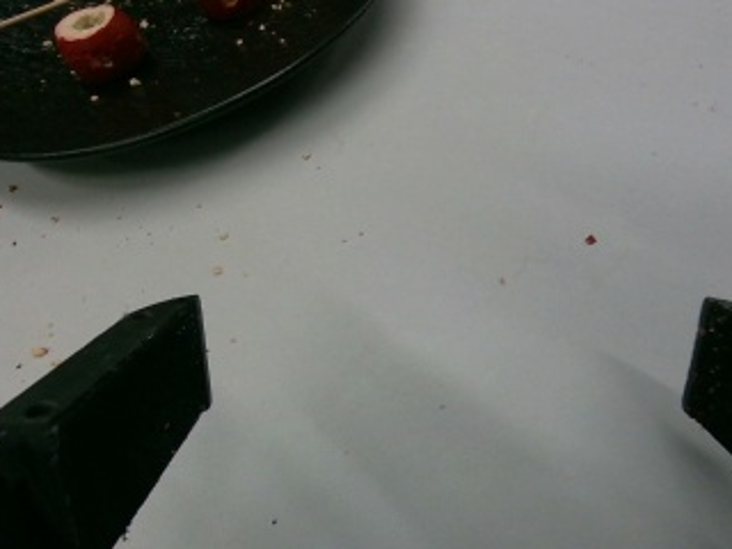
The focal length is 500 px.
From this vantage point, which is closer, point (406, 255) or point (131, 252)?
point (406, 255)

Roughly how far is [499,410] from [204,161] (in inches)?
5.30

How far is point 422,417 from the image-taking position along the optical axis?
113 millimetres

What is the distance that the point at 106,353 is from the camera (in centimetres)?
6.9

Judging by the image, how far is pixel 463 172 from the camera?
0.152m

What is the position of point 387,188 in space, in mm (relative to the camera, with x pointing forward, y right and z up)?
(155, 7, 27)

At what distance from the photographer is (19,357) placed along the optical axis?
15.1cm

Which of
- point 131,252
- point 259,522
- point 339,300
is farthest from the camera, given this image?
point 131,252

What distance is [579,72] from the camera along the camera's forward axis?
16.5 centimetres

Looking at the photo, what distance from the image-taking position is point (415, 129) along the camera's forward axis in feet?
0.549

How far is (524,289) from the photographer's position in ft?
0.410

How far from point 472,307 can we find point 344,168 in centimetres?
6.7

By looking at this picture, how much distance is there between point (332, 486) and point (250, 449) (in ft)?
0.074

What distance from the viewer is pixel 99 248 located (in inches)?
6.67

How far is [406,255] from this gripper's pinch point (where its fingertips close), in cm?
3.1

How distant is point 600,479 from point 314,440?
6.2 cm

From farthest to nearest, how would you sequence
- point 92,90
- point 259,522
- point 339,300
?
point 92,90 > point 339,300 > point 259,522

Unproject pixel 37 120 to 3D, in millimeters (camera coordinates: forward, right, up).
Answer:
(193, -122, 58)

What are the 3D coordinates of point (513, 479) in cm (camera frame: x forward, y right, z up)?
(10.1, 3.1, -4.3)

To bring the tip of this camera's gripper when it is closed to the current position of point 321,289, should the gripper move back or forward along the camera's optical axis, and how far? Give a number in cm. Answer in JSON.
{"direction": "forward", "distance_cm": 2.8}

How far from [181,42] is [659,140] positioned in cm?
19.1

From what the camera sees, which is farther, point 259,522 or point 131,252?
point 131,252

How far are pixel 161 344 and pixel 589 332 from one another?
9.2cm

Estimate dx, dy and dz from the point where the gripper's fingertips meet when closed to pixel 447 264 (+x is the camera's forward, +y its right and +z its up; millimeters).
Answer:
(23, 6, 9)

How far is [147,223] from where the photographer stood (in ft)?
0.561

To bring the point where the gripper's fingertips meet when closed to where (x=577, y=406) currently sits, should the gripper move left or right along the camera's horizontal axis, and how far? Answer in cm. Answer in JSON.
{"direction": "right", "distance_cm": 3.0}

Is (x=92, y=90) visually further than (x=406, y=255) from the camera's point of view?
Yes
